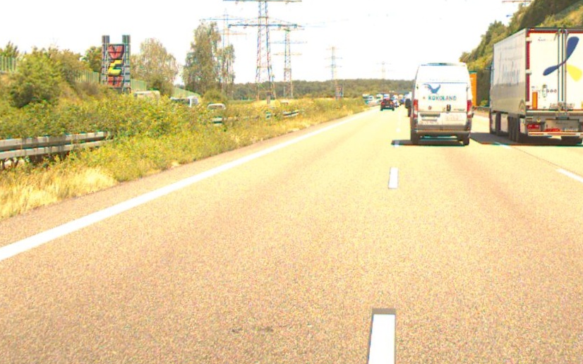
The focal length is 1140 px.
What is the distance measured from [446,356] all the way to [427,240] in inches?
219

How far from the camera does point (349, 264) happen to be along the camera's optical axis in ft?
34.4

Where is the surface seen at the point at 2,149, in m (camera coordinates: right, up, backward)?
(-4.79, 0.53, -19.58)

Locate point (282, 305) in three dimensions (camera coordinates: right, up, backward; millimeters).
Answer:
(-57, -862, -8561)

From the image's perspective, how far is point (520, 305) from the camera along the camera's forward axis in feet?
28.0

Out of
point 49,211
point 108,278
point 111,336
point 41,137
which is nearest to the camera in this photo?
point 111,336

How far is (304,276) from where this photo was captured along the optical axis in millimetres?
9971

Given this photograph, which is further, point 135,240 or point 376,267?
point 135,240

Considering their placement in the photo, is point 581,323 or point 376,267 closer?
point 581,323

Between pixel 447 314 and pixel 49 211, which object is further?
pixel 49 211

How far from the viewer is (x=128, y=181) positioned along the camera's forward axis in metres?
20.9

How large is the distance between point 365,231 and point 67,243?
131 inches

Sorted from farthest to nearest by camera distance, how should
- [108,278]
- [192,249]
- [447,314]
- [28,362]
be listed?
1. [192,249]
2. [108,278]
3. [447,314]
4. [28,362]

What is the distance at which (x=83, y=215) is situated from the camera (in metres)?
15.2

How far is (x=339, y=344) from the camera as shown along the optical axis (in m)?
7.12

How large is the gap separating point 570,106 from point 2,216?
2677cm

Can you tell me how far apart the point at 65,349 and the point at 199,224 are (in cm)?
687

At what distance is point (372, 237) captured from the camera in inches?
497

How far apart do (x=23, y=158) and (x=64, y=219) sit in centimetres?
681

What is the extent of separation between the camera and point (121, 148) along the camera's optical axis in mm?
25241

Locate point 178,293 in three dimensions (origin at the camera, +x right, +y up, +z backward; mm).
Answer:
(-878, -830, -9184)

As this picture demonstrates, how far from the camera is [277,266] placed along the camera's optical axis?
10490 mm

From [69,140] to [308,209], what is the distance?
8978 mm
